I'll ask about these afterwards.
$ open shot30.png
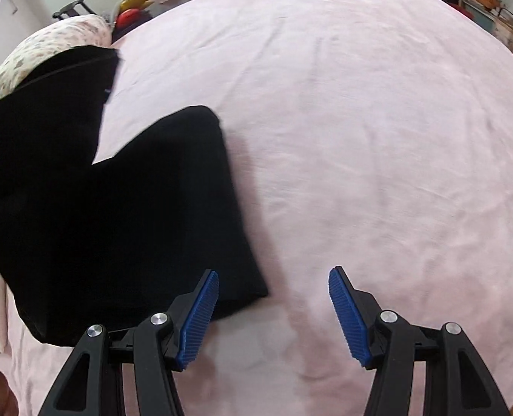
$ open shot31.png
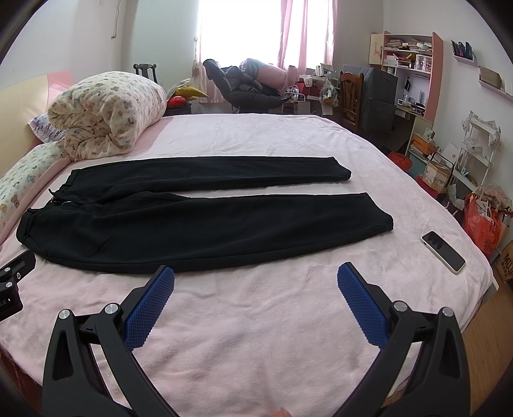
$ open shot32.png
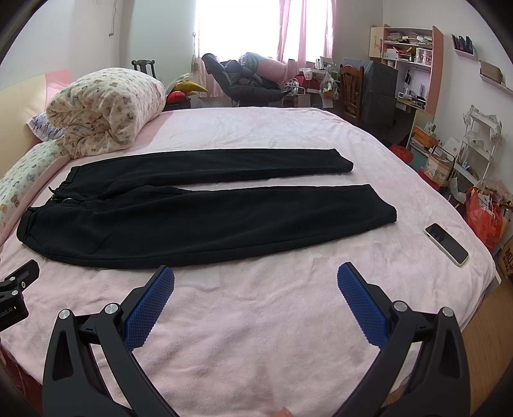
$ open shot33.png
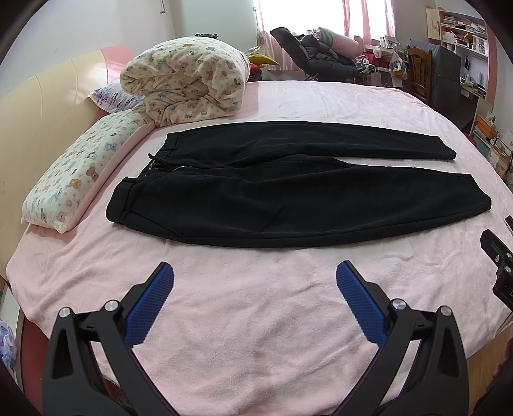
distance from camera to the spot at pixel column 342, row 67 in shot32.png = 60.5 in.
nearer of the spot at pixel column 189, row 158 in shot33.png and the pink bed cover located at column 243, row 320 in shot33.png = The pink bed cover located at column 243, row 320 in shot33.png.
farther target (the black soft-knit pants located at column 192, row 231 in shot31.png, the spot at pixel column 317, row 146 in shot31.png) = The spot at pixel column 317, row 146 in shot31.png.
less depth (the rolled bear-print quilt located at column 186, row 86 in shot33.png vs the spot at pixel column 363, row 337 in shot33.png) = The spot at pixel column 363, row 337 in shot33.png.
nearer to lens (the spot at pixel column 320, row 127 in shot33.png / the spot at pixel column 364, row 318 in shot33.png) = The spot at pixel column 364, row 318 in shot33.png.
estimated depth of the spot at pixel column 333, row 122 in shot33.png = 22.8 in.
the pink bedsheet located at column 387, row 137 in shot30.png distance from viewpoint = 8.2 in.
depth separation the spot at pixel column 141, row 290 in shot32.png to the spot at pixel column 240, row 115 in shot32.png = 36.6 in.
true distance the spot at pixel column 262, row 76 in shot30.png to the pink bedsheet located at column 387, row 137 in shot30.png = 7.9 in.
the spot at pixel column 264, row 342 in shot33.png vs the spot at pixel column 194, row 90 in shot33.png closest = The spot at pixel column 264, row 342 in shot33.png.
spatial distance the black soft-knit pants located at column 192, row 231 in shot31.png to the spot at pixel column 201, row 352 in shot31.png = 8.5 in.
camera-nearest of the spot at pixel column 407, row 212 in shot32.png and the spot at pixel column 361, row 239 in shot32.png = The spot at pixel column 361, row 239 in shot32.png.
